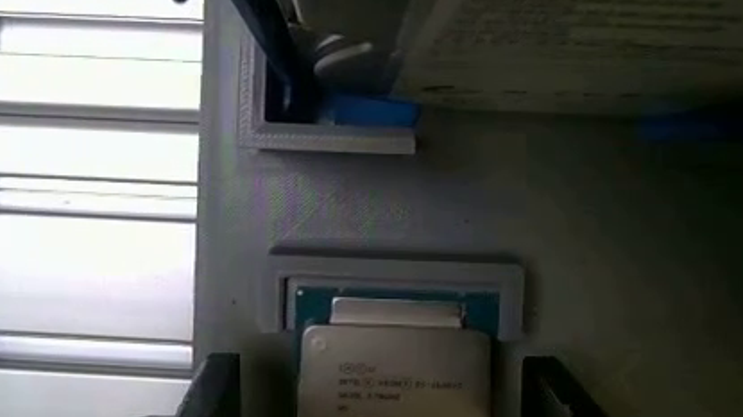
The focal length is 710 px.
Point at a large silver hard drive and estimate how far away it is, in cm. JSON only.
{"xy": [647, 27], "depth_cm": 6.5}
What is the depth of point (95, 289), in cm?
17.3
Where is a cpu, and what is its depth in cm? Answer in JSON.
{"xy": [394, 410], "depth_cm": 15.1}
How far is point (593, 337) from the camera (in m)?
0.163
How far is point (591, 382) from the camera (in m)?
0.163
